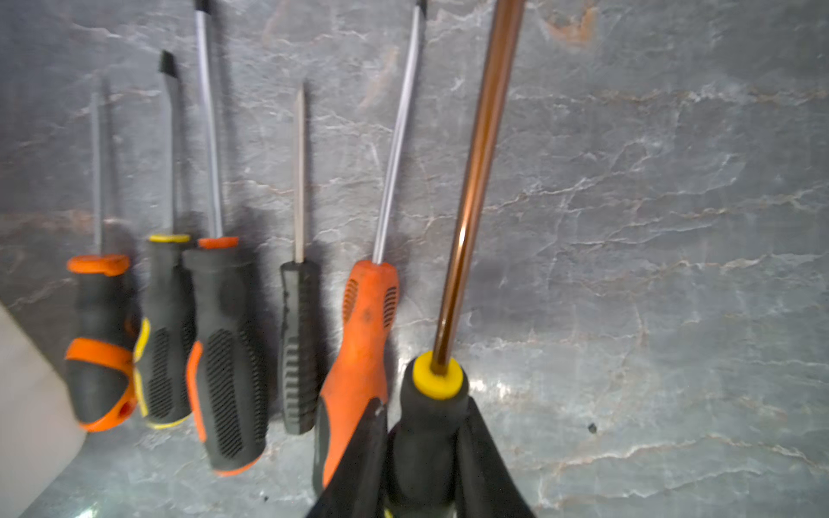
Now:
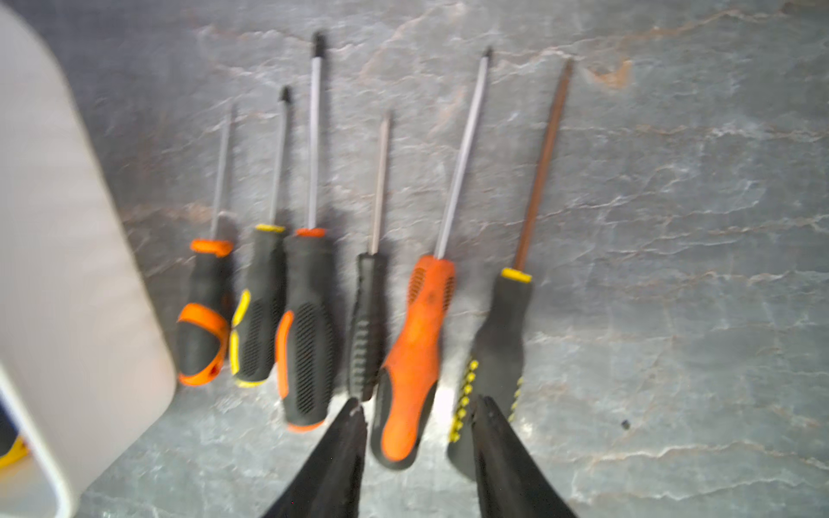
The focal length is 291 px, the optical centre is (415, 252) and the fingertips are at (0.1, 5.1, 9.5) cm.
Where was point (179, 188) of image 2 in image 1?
[52, 191]
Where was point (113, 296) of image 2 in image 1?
out of view
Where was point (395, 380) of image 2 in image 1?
[331, 413]
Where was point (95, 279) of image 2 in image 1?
out of view
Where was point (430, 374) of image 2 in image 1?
[373, 400]
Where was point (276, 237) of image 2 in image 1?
[176, 250]
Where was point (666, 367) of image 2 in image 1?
[634, 366]
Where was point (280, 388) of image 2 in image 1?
[198, 431]
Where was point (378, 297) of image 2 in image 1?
[311, 312]
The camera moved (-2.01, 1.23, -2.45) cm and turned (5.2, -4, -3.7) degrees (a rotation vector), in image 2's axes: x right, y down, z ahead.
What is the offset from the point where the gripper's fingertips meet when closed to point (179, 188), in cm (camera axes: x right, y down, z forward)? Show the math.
In image 1: (52, 191)
Lens distortion: small
Without the rotation = (52, 191) rotated by (-5.2, 4, 3.7) degrees = (109, 201)
Disparity in x = 109 − 179 = -70 px
Pixels from centre = 109 − 415 = -306 px
Depth = (focal length × move right − pixels from centre × move ahead) ÷ disparity = (291 × (-2.01) − (-306) × (-2.45)) ÷ (-70) = (-584.91 − 749.7) ÷ (-70) = -1334.61 ÷ (-70) = 19.1 cm
Right of the camera ≈ -15.5 cm
Down from the camera ≈ -3.9 cm
From the fingertips = (right, down, depth) − fingertips = (-15.5, -3.9, 19.1) − (0.1, 5.1, 9.5) = (-15.6, -9.0, 9.6) cm
Between the fingers? no
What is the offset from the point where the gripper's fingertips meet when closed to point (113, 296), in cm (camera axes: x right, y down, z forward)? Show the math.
In image 1: out of view, so can't triangulate
Depth by eye ≈ 16.8 cm
Right of the camera ≈ -17.5 cm
Down from the camera ≈ 2.4 cm
From the fingertips = (right, down, depth) − fingertips = (-17.5, 2.4, 16.8) − (0.1, 5.1, 9.5) = (-17.6, -2.7, 7.3) cm
Between the fingers? no
